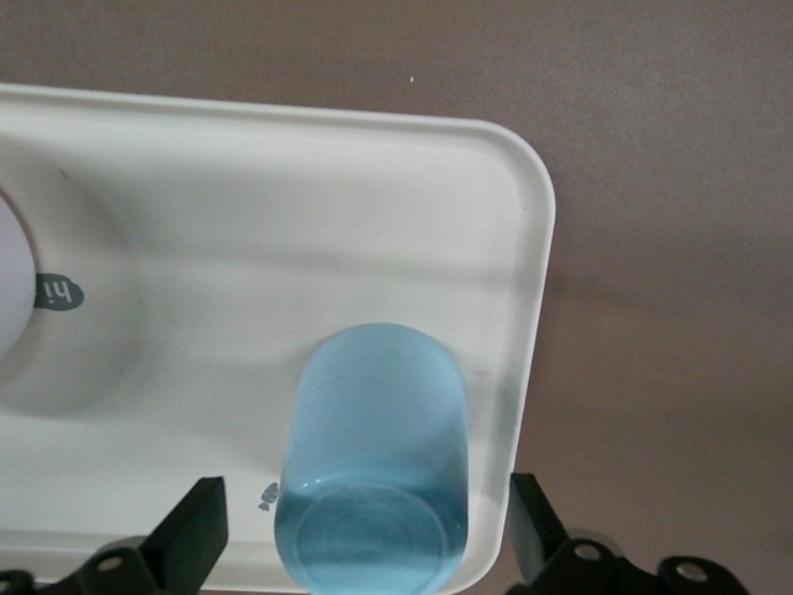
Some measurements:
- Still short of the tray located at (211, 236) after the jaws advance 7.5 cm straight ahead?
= No
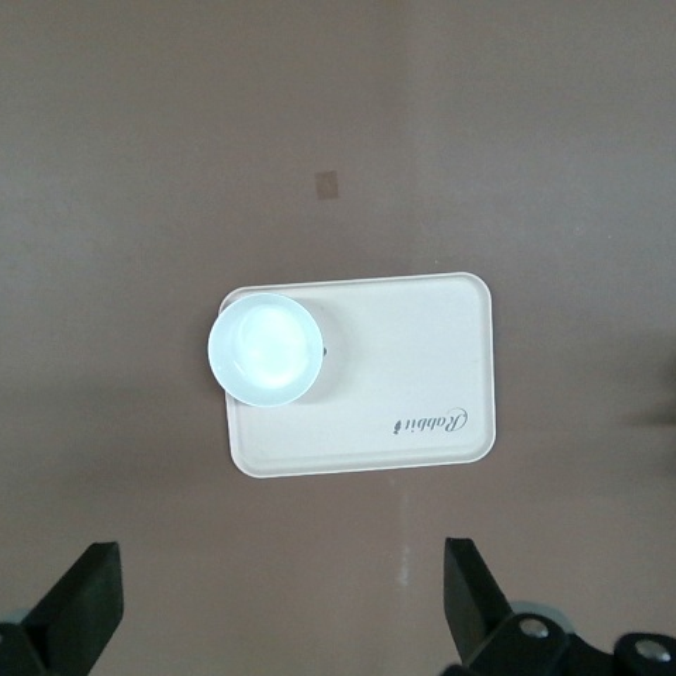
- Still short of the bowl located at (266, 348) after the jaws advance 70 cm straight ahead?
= No
